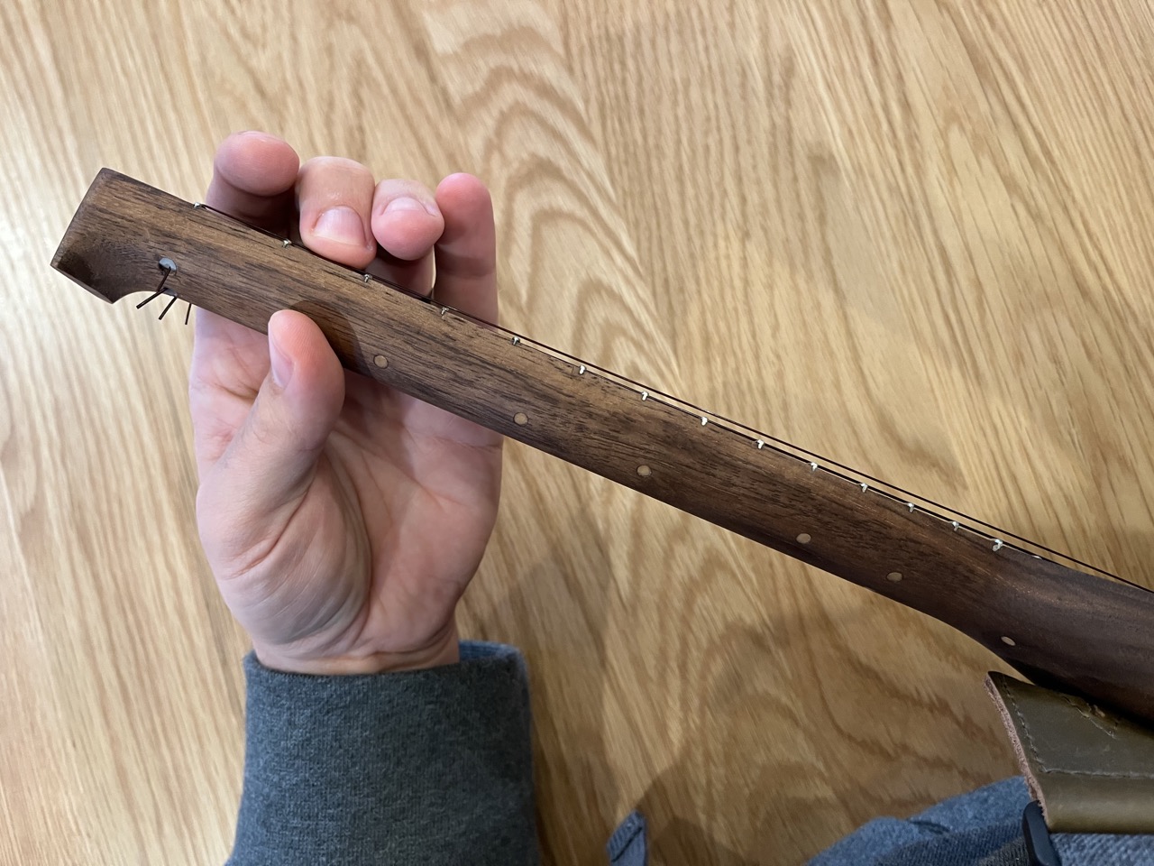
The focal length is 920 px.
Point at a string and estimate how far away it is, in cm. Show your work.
Location: (700, 411)
Edges: (201, 203), (1149, 592)
Span in pixels = √((1149 − 201)² + (592 − 203)²) = 1025 px
Physical span ≈ 27.5 cm
Distance from the camera = focal length × physical span / span in pixels = 920 × 27.5 / 1025 = 24.7 cm
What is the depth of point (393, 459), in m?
0.234
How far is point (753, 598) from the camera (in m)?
0.245
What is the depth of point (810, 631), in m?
0.244
